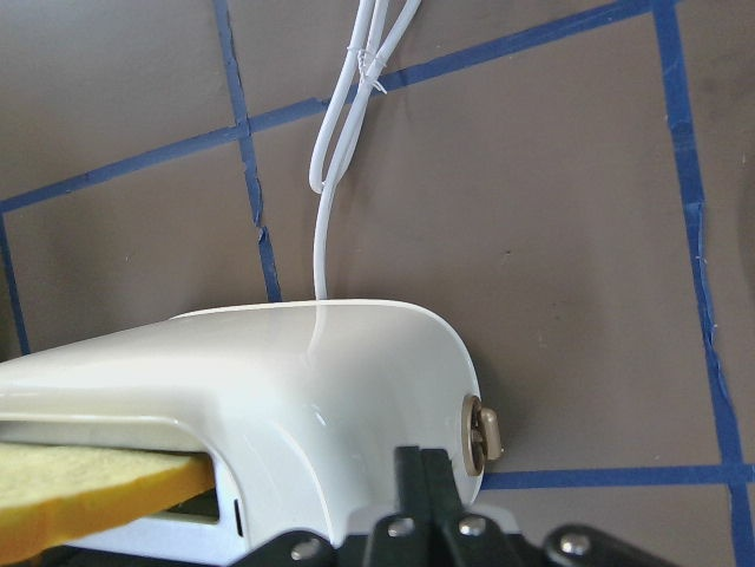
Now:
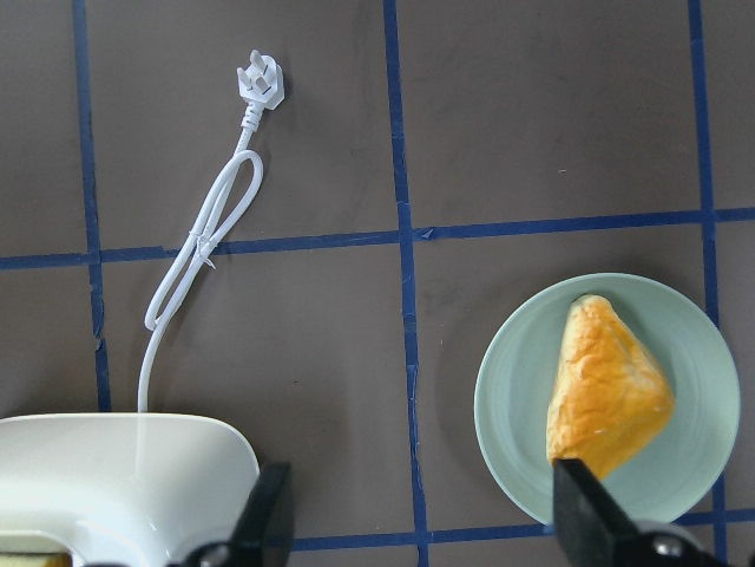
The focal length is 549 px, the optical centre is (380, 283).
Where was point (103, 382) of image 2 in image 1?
[271, 278]
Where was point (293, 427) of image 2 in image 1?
[511, 314]
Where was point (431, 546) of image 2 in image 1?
[750, 486]
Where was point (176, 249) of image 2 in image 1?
[332, 97]
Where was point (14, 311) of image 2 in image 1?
[173, 208]
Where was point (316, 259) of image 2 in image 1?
[520, 66]
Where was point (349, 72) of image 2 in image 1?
out of view
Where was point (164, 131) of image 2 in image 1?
out of view
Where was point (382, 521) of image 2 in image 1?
[664, 447]
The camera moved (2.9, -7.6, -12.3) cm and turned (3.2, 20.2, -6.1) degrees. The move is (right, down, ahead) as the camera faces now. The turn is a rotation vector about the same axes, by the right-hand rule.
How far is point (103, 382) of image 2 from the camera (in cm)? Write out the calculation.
Match in image 1: (271, 278)
Lens distortion: small
Corrected for the turn = (271, 278) rotated by (-3.2, -20.2, 6.1) degrees = (44, 286)
Disparity in y = 286 - 382 = -96 px
Pixels from centre = 286 - 283 = 3 px
Depth = (focal length * move down - pixels from centre * move ahead) / disparity = (549 * (-7.6) - 3 * (-12.3)) / (-96) = (-4172.4 - (-36.9)) / (-96) = -4135.5 / (-96) = 43.1 cm
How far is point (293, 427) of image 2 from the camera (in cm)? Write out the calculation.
Match in image 1: (511, 314)
Lens distortion: small
Corrected for the turn = (511, 314) rotated by (-3.2, -20.2, 6.1) degrees = (310, 348)
Disparity in y = 348 - 427 = -79 px
Pixels from centre = 348 - 283 = 65 px
Depth = (focal length * move down - pixels from centre * move ahead) / disparity = (549 * (-7.6) - 65 * (-12.3)) / (-79) = (-4172.4 - (-799.5)) / (-79) = -3372.9 / (-79) = 42.7 cm
